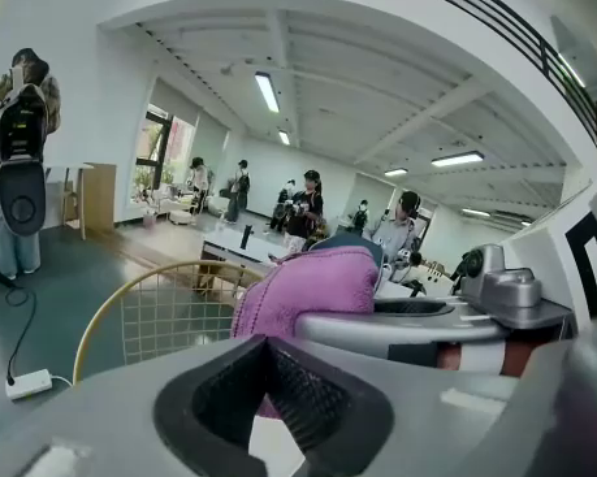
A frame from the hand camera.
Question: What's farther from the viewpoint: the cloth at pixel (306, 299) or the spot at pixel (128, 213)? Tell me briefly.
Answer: Farther: the spot at pixel (128, 213)

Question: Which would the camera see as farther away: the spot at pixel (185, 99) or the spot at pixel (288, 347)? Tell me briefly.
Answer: Probably the spot at pixel (185, 99).

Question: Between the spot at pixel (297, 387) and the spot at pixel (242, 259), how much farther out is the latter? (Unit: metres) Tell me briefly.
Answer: Just about 1.16 m.

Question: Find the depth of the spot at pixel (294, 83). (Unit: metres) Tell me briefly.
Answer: I'd estimate 2.58 m.

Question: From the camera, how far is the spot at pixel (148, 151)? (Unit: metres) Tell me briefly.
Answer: I'd say 2.71 m.

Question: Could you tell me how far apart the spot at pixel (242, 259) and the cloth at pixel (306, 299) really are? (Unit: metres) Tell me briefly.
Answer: Estimated: 1.18 m.

